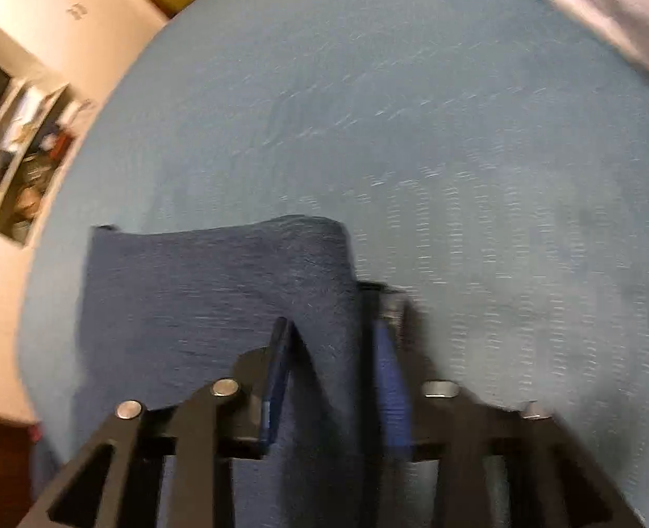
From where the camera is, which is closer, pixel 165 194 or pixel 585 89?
pixel 585 89

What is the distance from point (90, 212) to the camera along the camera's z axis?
0.488m

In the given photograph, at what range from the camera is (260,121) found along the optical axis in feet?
0.985

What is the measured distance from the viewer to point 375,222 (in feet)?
0.647

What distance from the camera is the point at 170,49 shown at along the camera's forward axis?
2.509ft

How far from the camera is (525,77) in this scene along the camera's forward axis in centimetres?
17.9

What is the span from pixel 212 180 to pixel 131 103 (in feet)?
2.201

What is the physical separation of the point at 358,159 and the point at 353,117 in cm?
4.7

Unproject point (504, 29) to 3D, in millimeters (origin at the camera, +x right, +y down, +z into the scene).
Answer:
(165, -213, 203)

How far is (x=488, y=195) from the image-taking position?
0.169 m

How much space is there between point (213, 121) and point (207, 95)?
0.089 metres

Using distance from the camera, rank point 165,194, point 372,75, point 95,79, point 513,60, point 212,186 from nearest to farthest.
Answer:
point 513,60 → point 372,75 → point 212,186 → point 165,194 → point 95,79

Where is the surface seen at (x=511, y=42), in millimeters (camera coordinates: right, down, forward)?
(161, -191, 196)

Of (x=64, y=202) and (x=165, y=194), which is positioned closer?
(x=165, y=194)

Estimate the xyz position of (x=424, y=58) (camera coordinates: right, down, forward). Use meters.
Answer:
(0.087, -0.178, 0.231)

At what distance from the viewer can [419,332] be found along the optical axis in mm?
162

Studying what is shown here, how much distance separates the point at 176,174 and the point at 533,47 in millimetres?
397

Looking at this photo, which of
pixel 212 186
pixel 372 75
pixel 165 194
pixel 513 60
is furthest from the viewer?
pixel 165 194

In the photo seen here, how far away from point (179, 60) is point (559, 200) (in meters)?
0.820

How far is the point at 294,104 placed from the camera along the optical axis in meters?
0.286

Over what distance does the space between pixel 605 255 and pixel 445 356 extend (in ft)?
0.346

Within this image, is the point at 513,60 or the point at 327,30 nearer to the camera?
the point at 513,60

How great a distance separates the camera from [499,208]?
16.3cm
